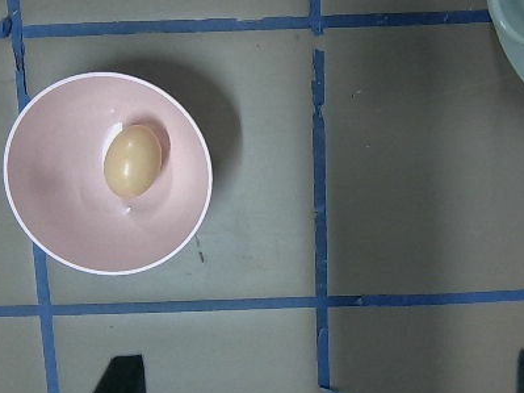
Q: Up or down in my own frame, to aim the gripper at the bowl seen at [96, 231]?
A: Down.
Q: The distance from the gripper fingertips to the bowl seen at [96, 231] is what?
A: 33.8 cm.
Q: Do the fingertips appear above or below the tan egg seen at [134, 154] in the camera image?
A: Below.
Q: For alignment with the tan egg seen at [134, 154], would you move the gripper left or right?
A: Left.
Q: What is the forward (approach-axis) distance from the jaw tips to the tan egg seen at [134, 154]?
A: 28.8 cm.
